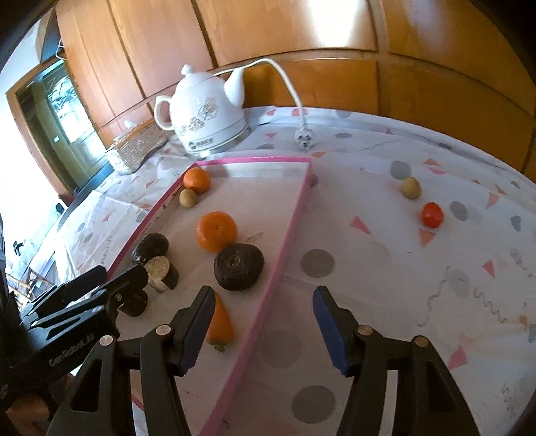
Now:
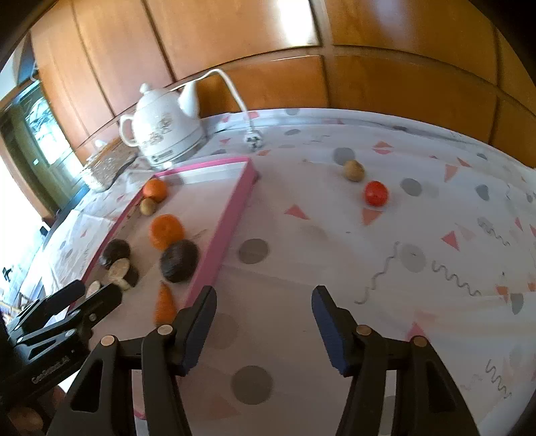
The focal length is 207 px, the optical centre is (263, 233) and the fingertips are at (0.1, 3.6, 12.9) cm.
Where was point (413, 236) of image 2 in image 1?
[461, 262]
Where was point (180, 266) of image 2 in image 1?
[245, 275]
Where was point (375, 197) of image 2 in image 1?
[432, 218]
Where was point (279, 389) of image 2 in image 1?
[339, 409]
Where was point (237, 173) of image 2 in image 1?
[297, 174]
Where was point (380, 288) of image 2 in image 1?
[434, 311]
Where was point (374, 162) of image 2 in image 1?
[428, 181]
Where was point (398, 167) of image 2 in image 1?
[448, 189]
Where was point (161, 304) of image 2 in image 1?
[217, 316]
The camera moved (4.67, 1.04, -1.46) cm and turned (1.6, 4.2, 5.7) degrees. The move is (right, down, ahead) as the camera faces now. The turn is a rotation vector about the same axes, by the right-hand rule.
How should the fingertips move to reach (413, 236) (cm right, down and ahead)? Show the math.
In image 1: (461, 262)
Lens distortion: too large to triangulate
Estimated depth: about 16.5 cm
Right of the camera: about 15.0 cm
Down from the camera: about 0.3 cm
From the fingertips = (right, down, depth) - fingertips = (15.0, 0.3, 16.5) - (0.1, 3.6, 12.9) = (14.9, -3.3, 3.6) cm
Is that point where the fingertips would close? no
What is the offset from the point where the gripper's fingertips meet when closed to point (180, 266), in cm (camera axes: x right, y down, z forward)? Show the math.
In image 1: (245, 275)
Lens distortion: too large to triangulate
Estimated depth: about 17.2 cm
Right of the camera: about -7.4 cm
Down from the camera: about 2.9 cm
From the fingertips = (right, down, depth) - fingertips = (-7.4, 2.9, 17.2) - (0.1, 3.6, 12.9) = (-7.5, -0.7, 4.3) cm
Is that point where the fingertips would close? no
